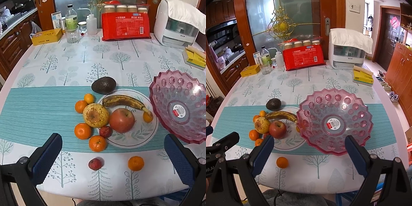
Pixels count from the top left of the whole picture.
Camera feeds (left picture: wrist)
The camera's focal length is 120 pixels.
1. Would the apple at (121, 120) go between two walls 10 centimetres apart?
yes
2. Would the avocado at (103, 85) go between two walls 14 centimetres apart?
yes
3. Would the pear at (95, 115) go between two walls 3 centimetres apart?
no
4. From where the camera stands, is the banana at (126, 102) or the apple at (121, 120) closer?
the apple
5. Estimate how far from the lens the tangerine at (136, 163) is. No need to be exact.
approximately 27 centimetres
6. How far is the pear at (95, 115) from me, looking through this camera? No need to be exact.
approximately 31 centimetres
